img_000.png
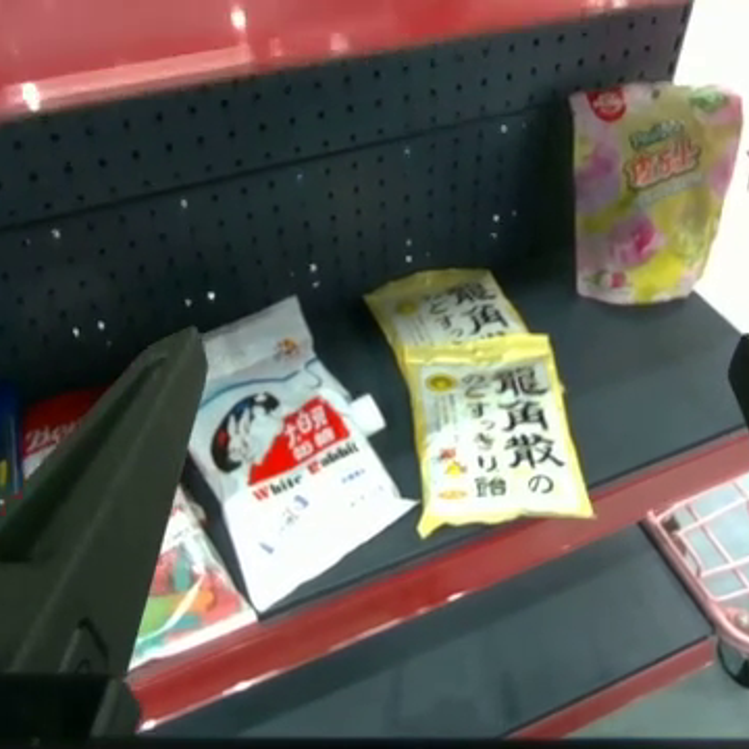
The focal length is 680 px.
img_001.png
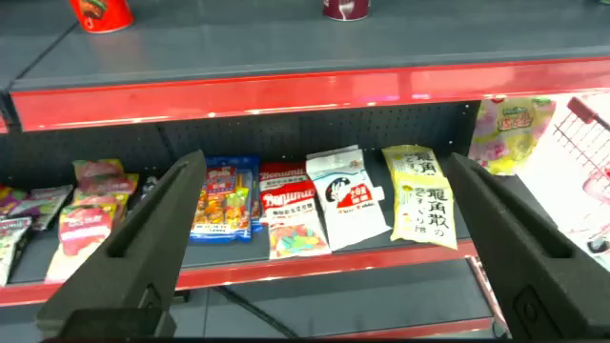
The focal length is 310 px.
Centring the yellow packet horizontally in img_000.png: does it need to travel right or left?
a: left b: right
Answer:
a
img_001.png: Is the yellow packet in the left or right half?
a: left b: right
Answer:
b
